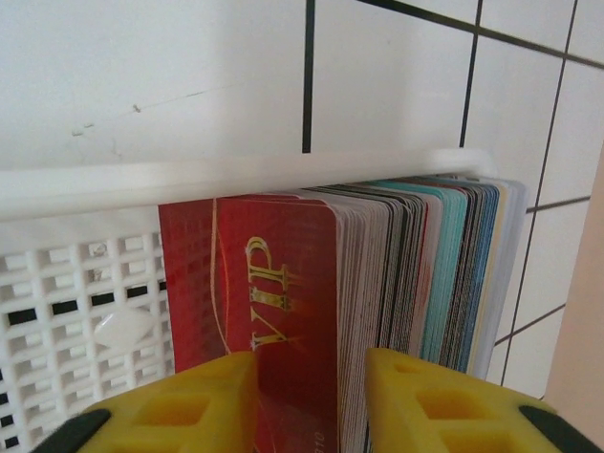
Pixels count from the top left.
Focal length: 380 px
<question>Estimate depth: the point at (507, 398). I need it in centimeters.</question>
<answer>It's about 6.4 cm away.</answer>
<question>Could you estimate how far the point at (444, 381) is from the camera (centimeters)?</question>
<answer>Looks like 7.1 cm.</answer>
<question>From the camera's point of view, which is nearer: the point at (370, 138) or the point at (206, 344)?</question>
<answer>The point at (206, 344) is nearer.</answer>
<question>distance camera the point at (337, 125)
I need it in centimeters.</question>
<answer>I'd estimate 14.8 cm.</answer>
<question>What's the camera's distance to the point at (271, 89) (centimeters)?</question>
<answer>12.8 cm, roughly.</answer>
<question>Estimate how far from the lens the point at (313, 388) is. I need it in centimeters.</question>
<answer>The camera is 8.6 cm from the point at (313, 388).</answer>
